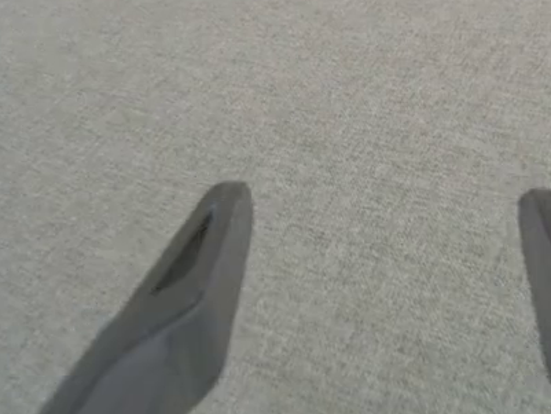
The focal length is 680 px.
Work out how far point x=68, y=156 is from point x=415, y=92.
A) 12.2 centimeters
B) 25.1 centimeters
A
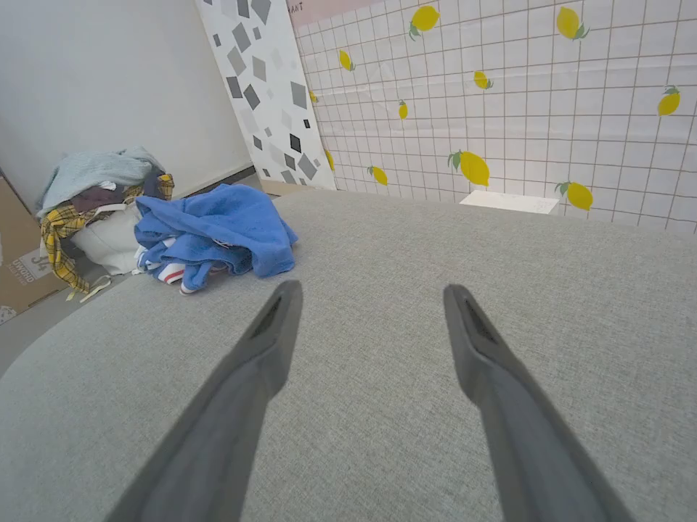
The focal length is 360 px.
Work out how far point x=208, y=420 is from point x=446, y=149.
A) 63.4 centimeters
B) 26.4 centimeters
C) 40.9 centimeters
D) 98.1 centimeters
D
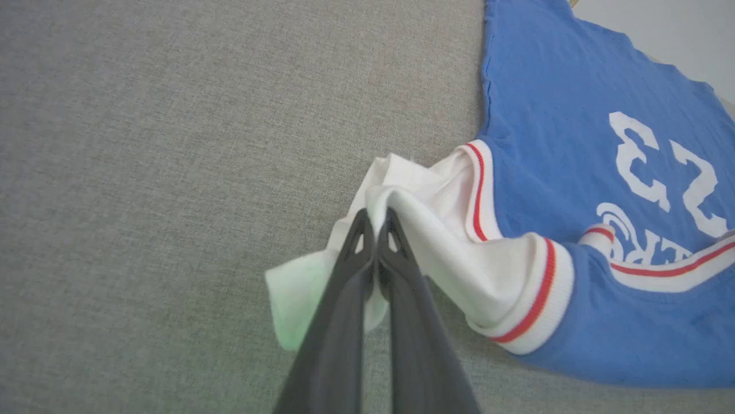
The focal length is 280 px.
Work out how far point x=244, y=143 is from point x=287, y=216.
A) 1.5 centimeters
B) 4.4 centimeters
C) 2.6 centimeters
B
